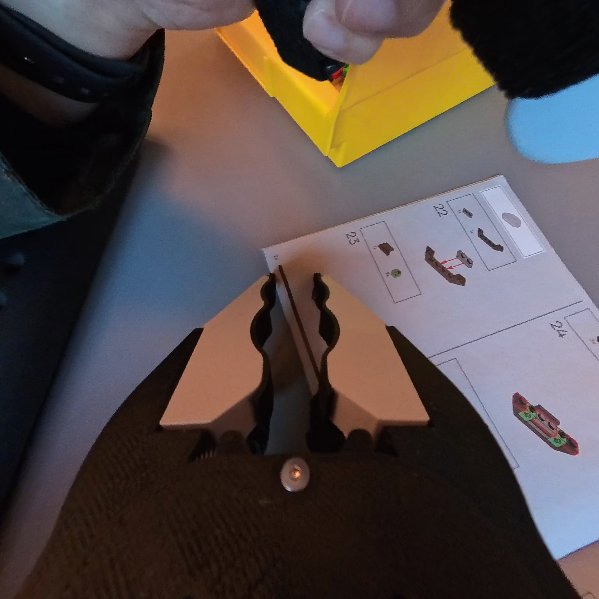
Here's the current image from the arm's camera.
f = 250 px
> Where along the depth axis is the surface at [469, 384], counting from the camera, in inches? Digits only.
5.5
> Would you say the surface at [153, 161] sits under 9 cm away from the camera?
No
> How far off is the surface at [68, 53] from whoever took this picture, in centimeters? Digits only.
7.5
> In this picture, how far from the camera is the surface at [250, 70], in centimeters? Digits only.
18.8
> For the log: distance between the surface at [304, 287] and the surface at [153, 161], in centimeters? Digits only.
14.8
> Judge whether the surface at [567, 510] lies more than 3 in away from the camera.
Yes
